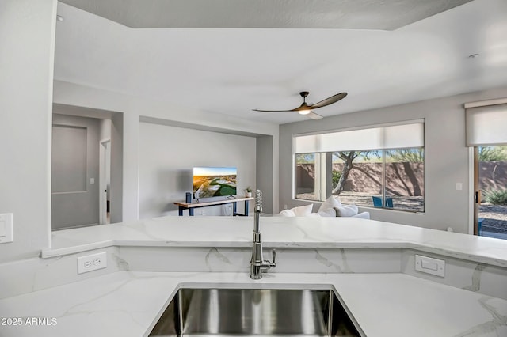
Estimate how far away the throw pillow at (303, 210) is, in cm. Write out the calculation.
Edges: (291, 209), (313, 205)
Actual size ≈ 34.2 cm
Size in the image = √((313 − 291)² + (209 − 205)²) = 22 px
Focal length ≈ 230 px
Depth = focal length × actual size ÷ size in the image = 230 × 34.2 ÷ 22 = 357.5 cm
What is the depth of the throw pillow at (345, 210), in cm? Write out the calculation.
Edges: (335, 212), (358, 210)
Actual size ≈ 34.9 cm
Size in the image = √((358 − 335)² + (212 − 210)²) = 23 px
Depth = focal length × actual size ÷ size in the image = 230 × 34.9 ÷ 23 = 349.0 cm
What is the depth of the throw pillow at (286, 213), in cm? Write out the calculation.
Edges: (278, 213), (295, 213)
Actual size ≈ 22.4 cm
Size in the image = 295 − 278 = 17 px
Depth = focal length × actual size ÷ size in the image = 230 × 22.4 ÷ 17 = 303.1 cm
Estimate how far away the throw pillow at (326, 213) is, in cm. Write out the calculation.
Edges: (317, 212), (336, 212)
Actual size ≈ 27.2 cm
Size in the image = 336 − 317 = 19 px
Depth = focal length × actual size ÷ size in the image = 230 × 27.2 ÷ 19 = 329.3 cm
